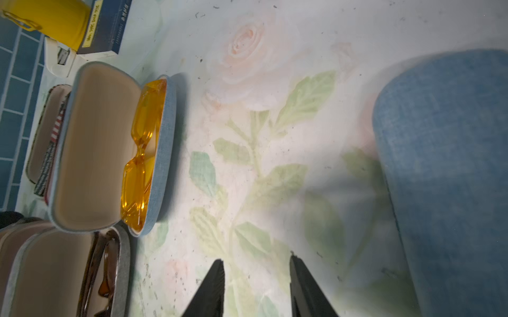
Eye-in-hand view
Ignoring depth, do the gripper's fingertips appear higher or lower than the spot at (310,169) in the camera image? lower
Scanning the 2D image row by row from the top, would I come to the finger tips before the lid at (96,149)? no
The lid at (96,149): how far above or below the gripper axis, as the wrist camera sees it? 0.8 in up
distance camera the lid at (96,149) 6.9 in
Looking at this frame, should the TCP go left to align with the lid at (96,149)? yes
